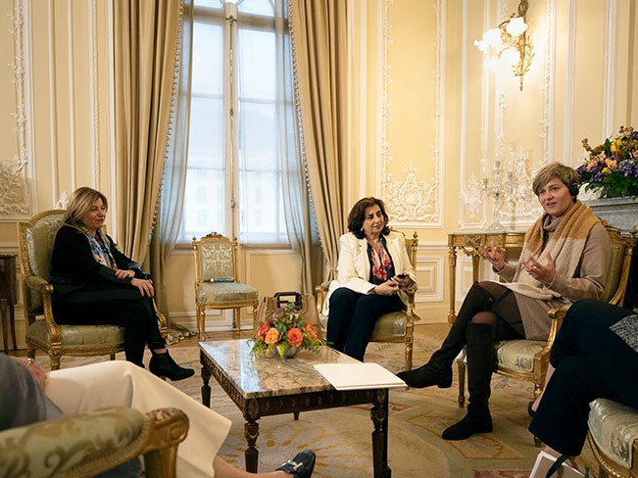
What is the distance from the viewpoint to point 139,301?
3.08m

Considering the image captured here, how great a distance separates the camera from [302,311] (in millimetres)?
2403

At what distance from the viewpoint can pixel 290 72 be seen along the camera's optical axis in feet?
17.7

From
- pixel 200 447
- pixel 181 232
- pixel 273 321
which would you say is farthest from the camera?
pixel 181 232

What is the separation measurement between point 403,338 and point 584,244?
111cm

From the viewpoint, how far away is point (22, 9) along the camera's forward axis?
440 centimetres

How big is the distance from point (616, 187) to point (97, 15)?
410 cm

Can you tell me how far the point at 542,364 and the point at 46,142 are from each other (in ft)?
13.1

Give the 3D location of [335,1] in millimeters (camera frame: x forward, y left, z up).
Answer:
(5393, -164, 2252)

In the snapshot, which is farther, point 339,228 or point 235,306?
point 339,228

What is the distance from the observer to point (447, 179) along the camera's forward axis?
570 cm

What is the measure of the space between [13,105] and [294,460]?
4.06m

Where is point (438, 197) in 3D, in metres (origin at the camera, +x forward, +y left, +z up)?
(5.70, -1.24, 0.42)

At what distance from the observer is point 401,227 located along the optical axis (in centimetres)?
554

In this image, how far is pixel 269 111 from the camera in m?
5.38

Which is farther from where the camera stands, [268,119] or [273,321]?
[268,119]

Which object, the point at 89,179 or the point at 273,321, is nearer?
the point at 273,321

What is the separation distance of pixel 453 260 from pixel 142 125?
2.85 meters

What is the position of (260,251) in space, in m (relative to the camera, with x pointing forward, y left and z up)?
(5.31, 0.56, -0.13)

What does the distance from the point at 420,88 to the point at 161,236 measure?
9.75 ft

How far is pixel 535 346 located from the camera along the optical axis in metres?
2.40

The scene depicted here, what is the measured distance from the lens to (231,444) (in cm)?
235

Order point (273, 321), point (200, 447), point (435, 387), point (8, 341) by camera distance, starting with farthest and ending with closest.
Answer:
point (8, 341), point (435, 387), point (273, 321), point (200, 447)
